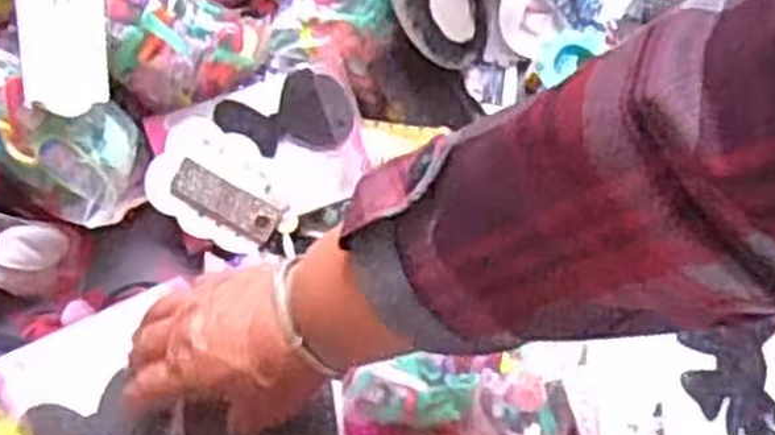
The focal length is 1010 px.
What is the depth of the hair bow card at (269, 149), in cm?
62.2
